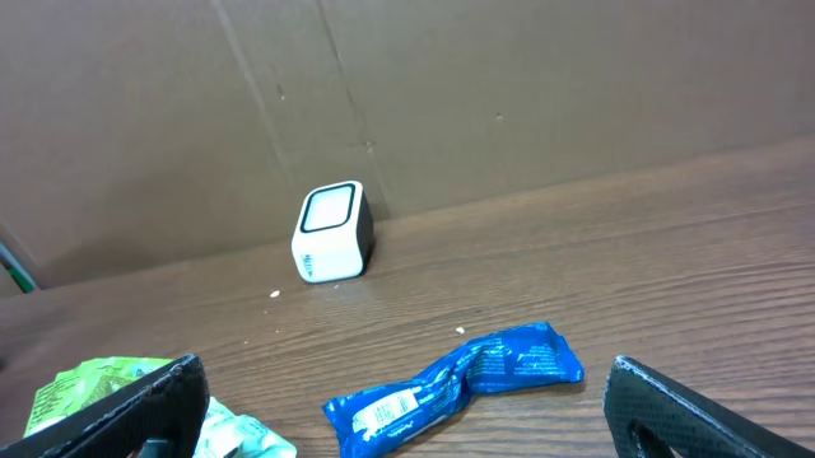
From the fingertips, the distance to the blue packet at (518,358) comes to 22.8 centimetres.
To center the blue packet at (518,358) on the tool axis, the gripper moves 8.2 centimetres to the right and 13.9 centimetres down.
